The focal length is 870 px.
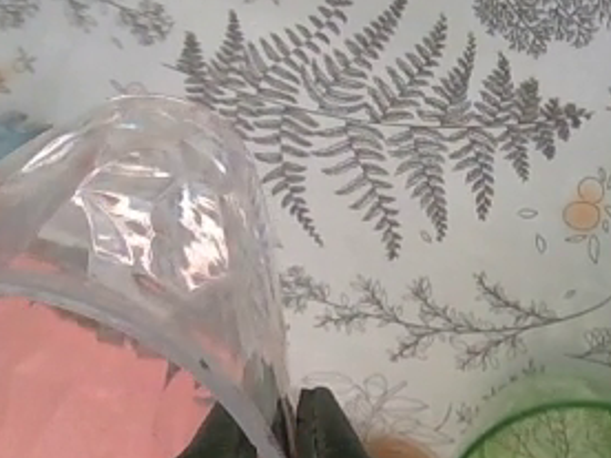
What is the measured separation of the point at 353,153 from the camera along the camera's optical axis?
340mm

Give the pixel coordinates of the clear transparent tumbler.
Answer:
(136, 226)

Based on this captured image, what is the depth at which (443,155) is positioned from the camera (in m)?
0.334

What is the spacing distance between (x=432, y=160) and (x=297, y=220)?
0.188 ft

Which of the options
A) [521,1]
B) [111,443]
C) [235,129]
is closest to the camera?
[111,443]

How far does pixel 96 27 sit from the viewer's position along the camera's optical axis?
0.357 metres

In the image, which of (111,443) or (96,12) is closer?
(111,443)

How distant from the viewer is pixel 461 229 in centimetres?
33.4

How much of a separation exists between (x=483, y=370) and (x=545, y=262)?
48 millimetres

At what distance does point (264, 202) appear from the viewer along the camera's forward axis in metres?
0.347

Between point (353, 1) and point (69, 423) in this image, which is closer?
point (69, 423)

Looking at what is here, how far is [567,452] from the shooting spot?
13.05 inches

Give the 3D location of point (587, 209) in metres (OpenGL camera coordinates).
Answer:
(0.105, 0.007, -0.325)

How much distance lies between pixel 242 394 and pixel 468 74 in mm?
239

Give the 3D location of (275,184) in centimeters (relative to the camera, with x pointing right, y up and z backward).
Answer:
(-1.2, 1.7, -34.7)

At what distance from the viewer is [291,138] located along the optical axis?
34.5 cm

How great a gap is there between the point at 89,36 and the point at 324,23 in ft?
0.316

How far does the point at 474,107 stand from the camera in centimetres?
33.0
